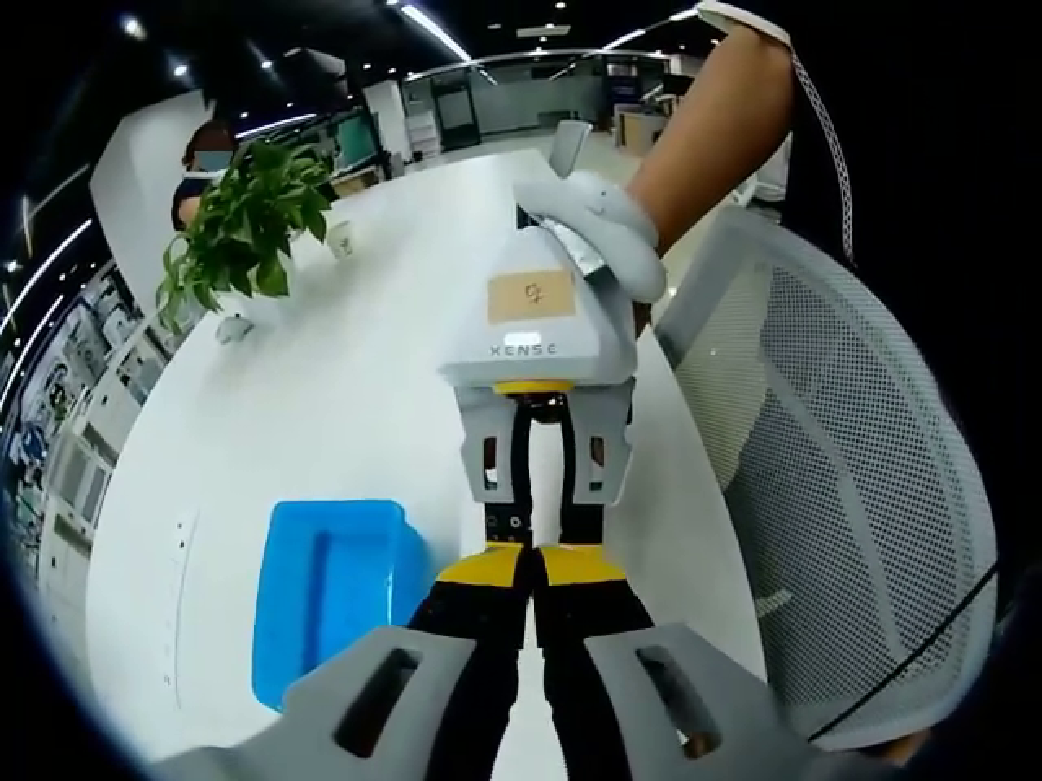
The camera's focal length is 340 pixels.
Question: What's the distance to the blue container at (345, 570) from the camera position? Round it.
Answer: 22 cm

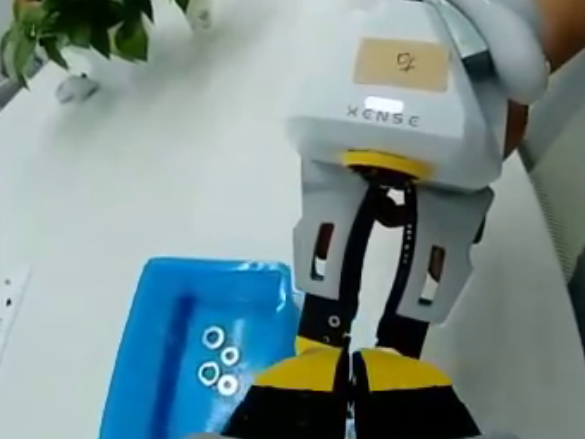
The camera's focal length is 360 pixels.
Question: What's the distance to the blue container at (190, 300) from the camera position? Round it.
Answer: 28 cm

